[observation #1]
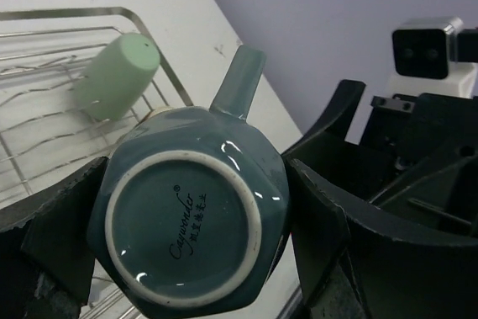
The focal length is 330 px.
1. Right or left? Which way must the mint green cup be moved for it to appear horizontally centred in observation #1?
right
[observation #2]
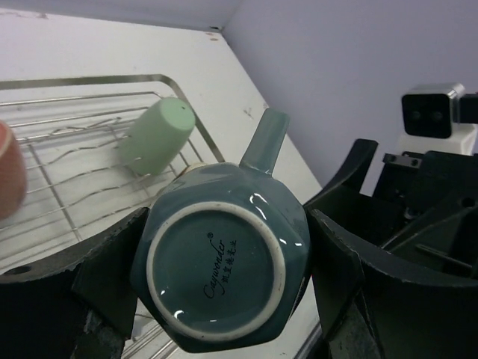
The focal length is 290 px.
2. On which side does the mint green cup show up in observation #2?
left
